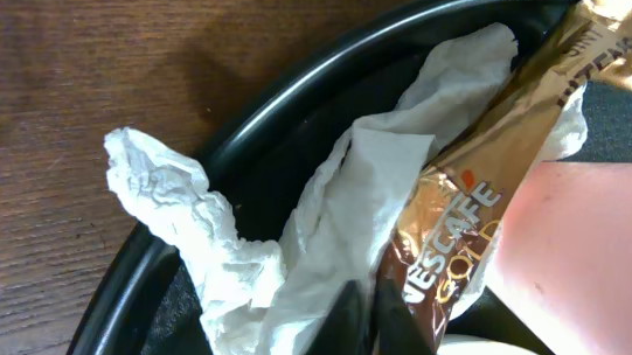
**Question:** To back off from the snack wrapper at x=597, y=49, should the gripper head left or right in the camera's view?
**Answer:** left

**Question:** Which way, right or left, should you tell someone standing in front of the camera and facing it to turn so the snack wrapper at x=597, y=49 is straight ahead?
**Answer:** left

